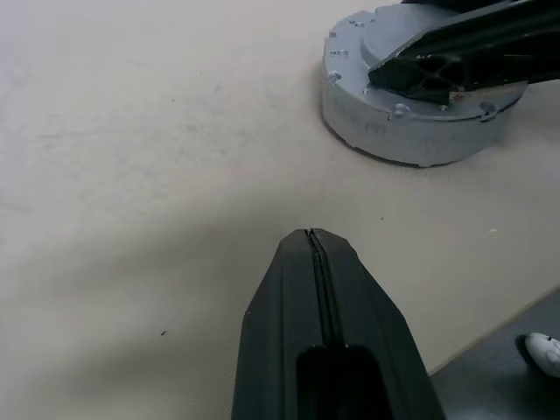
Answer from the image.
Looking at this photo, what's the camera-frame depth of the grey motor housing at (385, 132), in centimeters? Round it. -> That's 15 centimeters.
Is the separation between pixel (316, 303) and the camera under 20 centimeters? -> yes
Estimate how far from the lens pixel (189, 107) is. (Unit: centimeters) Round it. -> 19 centimeters, roughly.
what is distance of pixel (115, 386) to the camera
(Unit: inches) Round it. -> Close to 4 inches.
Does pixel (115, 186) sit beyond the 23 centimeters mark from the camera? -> no
